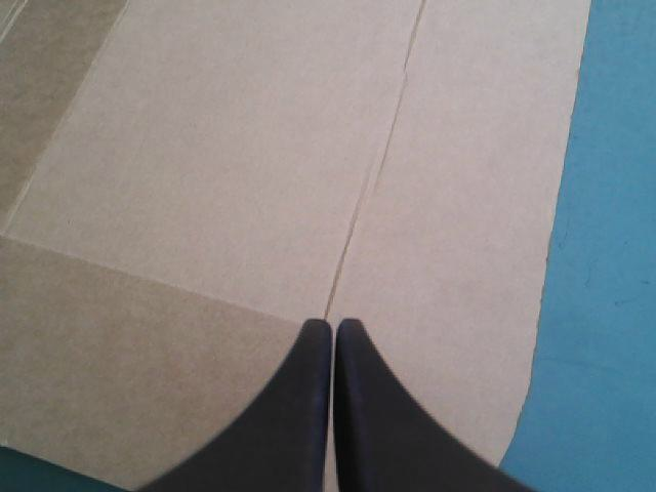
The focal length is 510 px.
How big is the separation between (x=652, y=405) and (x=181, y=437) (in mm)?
213

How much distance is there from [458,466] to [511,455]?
188 mm

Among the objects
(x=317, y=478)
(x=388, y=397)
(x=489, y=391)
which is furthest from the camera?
(x=489, y=391)

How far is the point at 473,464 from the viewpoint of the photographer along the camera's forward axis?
0.066 meters

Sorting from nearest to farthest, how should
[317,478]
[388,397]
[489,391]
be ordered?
[317,478] → [388,397] → [489,391]

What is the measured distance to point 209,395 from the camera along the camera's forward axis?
235 millimetres

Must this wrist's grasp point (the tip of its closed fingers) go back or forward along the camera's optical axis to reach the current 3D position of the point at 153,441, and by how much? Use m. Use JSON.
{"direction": "forward", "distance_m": 0.106}

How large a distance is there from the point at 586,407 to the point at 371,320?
0.104 metres

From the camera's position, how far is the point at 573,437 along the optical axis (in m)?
0.228

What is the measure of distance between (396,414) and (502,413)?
0.173m

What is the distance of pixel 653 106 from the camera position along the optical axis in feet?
0.966

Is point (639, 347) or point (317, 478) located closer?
point (317, 478)

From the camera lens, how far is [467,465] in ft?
0.215

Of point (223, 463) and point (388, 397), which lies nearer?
point (223, 463)

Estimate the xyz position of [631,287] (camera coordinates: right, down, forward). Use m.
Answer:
(0.150, 0.032, 0.251)

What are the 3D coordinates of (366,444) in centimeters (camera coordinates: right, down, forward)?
(0.6, 3.1, 7.1)

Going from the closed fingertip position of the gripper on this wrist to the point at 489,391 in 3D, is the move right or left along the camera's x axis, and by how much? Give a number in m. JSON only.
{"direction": "right", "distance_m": 0.073}

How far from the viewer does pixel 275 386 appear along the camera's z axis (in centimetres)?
8.7

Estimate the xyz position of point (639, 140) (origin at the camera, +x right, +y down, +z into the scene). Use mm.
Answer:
(174, -45, 285)

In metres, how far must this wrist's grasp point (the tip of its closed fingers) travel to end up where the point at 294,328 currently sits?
0.124

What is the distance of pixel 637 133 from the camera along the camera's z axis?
285 millimetres

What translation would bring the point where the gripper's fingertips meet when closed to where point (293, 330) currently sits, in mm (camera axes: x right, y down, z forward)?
(-17, 20, 121)

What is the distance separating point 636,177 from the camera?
277 millimetres

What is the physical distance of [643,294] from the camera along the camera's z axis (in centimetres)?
24.9

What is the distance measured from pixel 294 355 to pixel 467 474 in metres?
0.043

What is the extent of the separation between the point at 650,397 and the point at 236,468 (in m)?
0.237

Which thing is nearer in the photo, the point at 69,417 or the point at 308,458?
the point at 308,458
